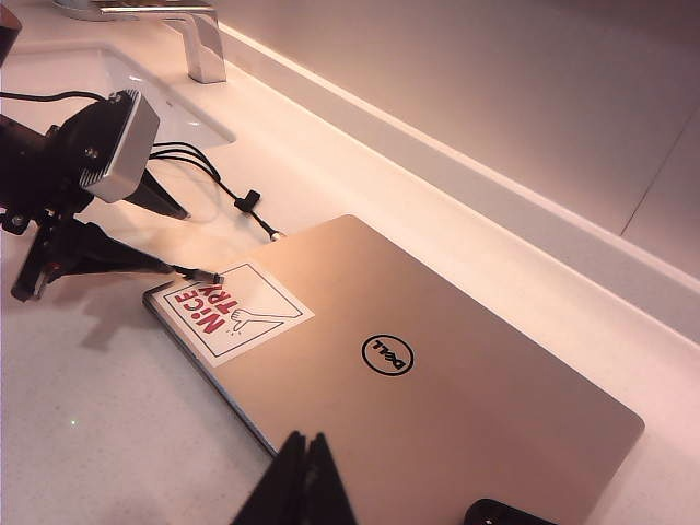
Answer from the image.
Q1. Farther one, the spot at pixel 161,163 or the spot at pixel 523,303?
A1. the spot at pixel 161,163

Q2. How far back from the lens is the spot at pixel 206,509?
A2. 292mm

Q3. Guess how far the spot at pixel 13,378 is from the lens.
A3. 338mm

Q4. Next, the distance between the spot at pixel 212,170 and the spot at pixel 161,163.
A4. 60mm

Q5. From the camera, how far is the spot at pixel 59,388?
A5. 337mm

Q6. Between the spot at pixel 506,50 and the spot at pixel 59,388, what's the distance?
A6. 514mm

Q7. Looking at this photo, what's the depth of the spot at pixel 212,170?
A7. 588mm

